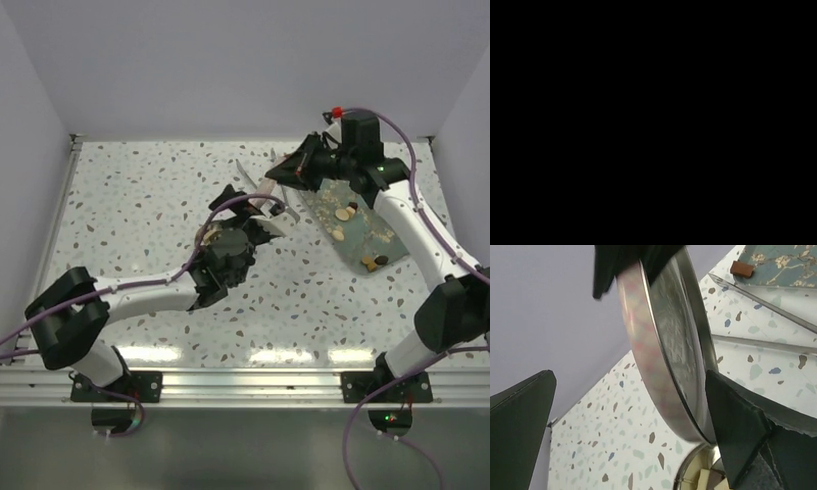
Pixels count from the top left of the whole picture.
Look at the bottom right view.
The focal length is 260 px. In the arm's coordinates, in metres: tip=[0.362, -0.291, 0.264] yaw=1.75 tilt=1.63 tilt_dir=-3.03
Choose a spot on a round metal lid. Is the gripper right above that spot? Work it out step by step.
Round metal lid: pixel (666, 364)
Going straight down, the gripper lands at: (804, 476)
Offset right in the picture ≈ 0.046 m (measured parallel to the ground, though from here the point appears left of the landing spot)
Offset up in the picture ≈ -0.034 m (measured parallel to the ground, though from here the point appears above the landing spot)
Picture right, in the arm's axes = (cos(yaw), sin(yaw)) = (cos(1.75), sin(1.75)) = (-0.178, 0.984)
Picture up, in the arm's axes = (-sin(yaw), cos(yaw)) = (-0.984, -0.178)
Move = offset right * picture right + offset up * picture up = 0.046 * (-0.178, 0.984) + (-0.034) * (-0.984, -0.178) = (0.025, 0.051) m
New position = tip + move = (0.362, -0.291) + (0.025, 0.051) = (0.387, -0.240) m
Distance to move = sqrt(0.025^2 + 0.051^2) = 0.057 m
Lined up (within 0.02 m)? 0.057 >= 0.02, so no
